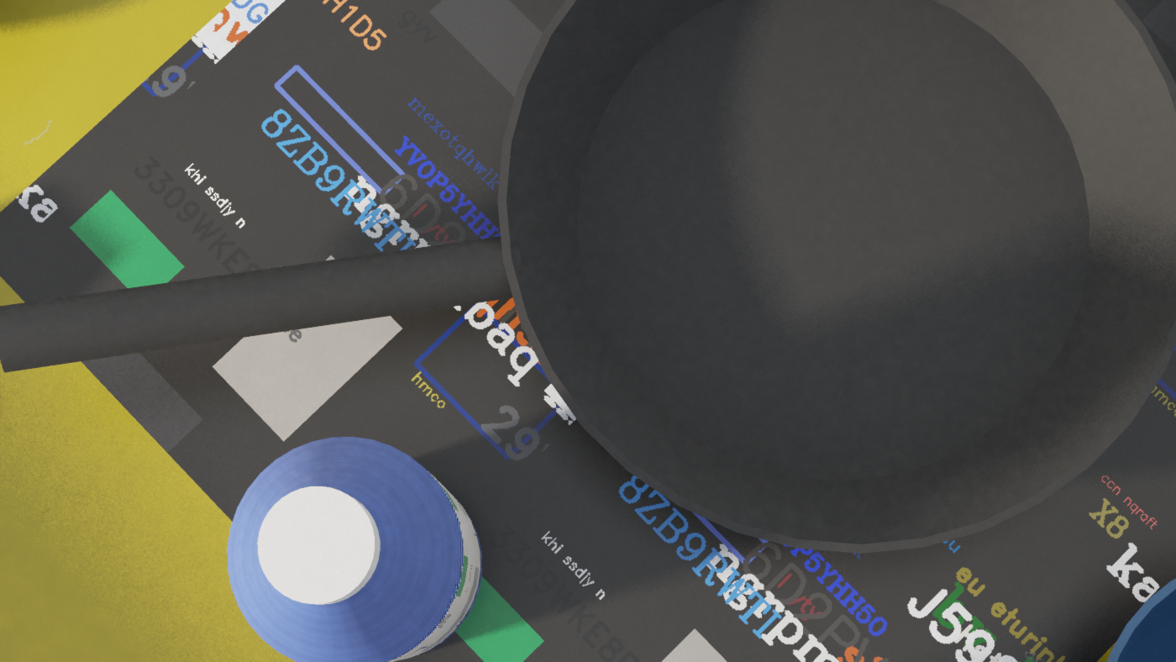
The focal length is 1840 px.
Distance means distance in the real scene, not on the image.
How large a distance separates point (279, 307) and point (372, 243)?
71mm

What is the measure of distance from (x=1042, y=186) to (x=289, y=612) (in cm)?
32.6

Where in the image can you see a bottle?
(352, 554)

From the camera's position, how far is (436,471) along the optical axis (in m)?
0.66

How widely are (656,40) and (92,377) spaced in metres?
0.24

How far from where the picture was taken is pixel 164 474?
0.66 m

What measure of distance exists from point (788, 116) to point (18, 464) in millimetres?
304

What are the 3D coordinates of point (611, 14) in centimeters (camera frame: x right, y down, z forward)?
(0.8, -11.2, 65.4)

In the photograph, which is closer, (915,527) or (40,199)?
(915,527)

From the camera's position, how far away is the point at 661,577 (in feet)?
2.14

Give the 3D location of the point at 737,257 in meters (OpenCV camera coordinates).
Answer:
(0.054, -0.027, 0.666)

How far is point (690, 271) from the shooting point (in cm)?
66.5

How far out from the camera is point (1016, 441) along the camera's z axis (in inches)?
25.32

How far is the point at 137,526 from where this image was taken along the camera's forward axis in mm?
655

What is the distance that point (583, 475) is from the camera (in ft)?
2.16

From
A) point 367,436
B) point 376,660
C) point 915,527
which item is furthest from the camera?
point 367,436

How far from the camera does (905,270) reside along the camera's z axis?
66.6 centimetres
